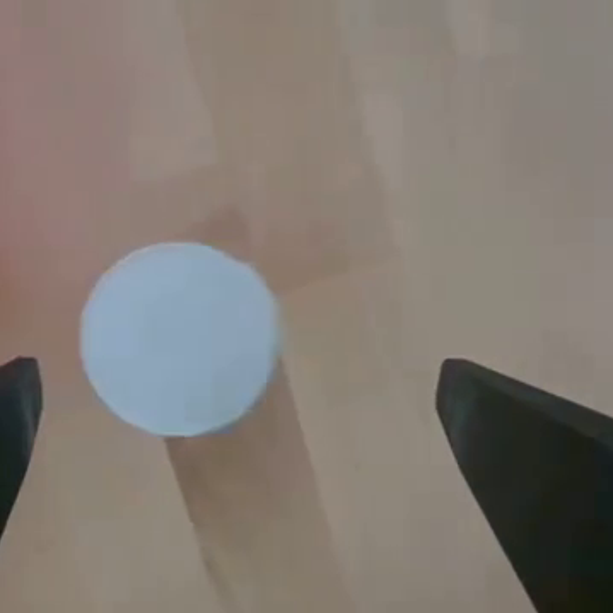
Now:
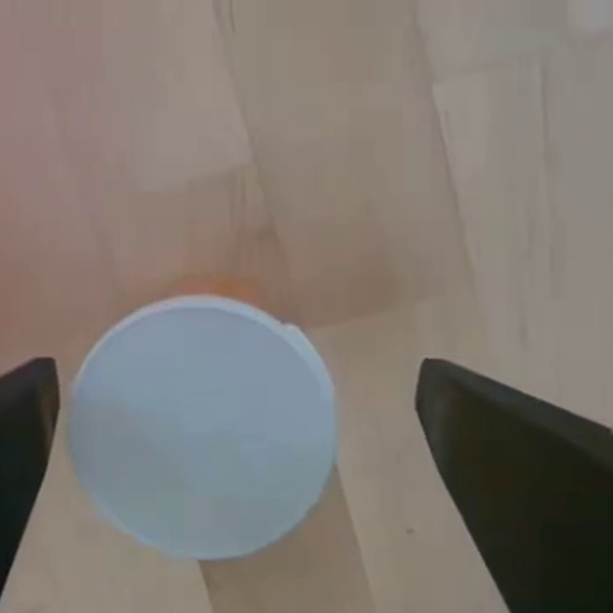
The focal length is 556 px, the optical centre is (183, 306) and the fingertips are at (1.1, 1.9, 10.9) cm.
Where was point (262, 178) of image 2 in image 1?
[226, 172]
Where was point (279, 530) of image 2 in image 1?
[233, 412]
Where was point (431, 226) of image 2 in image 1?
[359, 209]
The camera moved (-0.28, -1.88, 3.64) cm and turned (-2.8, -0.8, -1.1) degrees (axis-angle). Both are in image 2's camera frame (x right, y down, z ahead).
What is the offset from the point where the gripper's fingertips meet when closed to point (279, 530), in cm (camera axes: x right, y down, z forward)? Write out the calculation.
Same point in image 1: (233, 412)
Lens distortion: small
With the camera's turn undone = (233, 412) rotated by (2.8, 0.8, 1.1) degrees = (239, 385)
Parallax in y = 385 − 530 = -145 px
Pixels from centre = 385 − 306 = 79 px
Depth = (focal length × move down − pixels from centre × move ahead) ÷ parallax = (556 × (-1.88) − 79 × 3.64) ÷ (-145) = (-1045.28 − 287.56) ÷ (-145) = -1332.84 ÷ (-145) = 9.2 cm
Right of the camera = (x − centre x) × depth ÷ focal length = (279 − 183) × 9.2 ÷ 556 = 1.6 cm
Down from the camera = (y − centre y) × depth ÷ focal length = (530 − 306) × 9.2 ÷ 556 = 3.7 cm
Offset = (right, down, depth) − fingertips = (1.6, 3.7, 9.2) − (1.1, 1.9, 10.9) = (0.5, 1.8, -1.7) cm
Is that point where the fingertips would close? maybe
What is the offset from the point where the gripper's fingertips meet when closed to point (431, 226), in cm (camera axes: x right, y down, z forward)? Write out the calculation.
Same point in image 1: (359, 209)
Lens distortion: small
With the camera's turn undone = (359, 209) rotated by (2.8, 0.8, 1.1) degrees = (371, 184)
Parallax in x = 371 − 431 = -60 px
Pixels from centre = 371 − 183 = 188 px
Depth = (focal length × move right − pixels from centre × move ahead) ÷ parallax = (556 × (-0.28) − 188 × 3.64) ÷ (-60) = (-155.68 − 684.32) ÷ (-60) = -840 ÷ (-60) = 14.0 cm
Right of the camera = (x − centre x) × depth ÷ focal length = (431 − 183) × 14.0 ÷ 556 = 6.2 cm
Down from the camera = (y − centre y) × depth ÷ focal length = (226 − 306) × 14.0 ÷ 556 = -2.0 cm
Offset = (right, down, depth) − fingertips = (6.2, -2.0, 14.0) − (1.1, 1.9, 10.9) = (5.1, -3.9, 3.1) cm
Is that point where the fingertips would close? no
